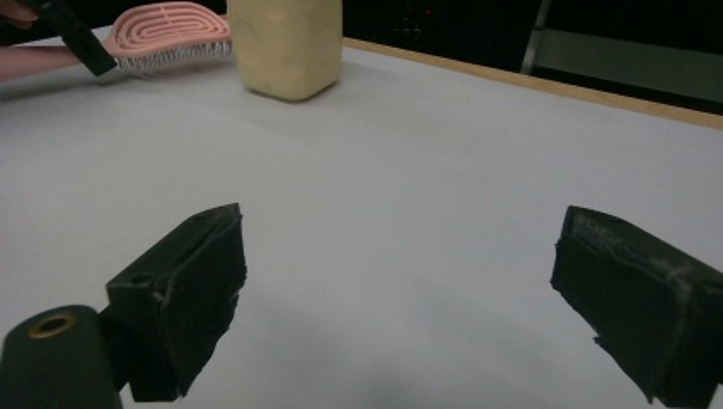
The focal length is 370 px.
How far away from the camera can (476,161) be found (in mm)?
276

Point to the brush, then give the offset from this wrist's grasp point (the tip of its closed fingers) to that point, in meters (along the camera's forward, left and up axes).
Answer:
(171, 29), offset (0.273, 0.207, 0.192)

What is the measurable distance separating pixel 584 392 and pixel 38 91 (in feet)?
1.605

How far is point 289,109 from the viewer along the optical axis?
335 millimetres

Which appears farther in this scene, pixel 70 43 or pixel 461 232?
pixel 70 43

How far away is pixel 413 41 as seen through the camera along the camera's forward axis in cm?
180.4

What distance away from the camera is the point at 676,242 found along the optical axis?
0.702 feet

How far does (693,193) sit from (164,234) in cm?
34.1

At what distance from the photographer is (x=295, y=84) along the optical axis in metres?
0.328

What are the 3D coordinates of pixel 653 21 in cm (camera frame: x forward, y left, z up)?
(128.3, -102.6, 64.2)

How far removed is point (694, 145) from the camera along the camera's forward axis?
29.8 centimetres

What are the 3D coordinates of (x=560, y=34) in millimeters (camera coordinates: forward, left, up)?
(1434, -782, 665)

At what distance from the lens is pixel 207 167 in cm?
26.2

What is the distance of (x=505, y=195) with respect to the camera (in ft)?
0.805

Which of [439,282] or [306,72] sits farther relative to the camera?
[306,72]

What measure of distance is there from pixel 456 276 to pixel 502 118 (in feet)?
0.639

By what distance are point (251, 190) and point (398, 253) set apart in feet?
0.351

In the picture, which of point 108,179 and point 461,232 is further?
point 108,179
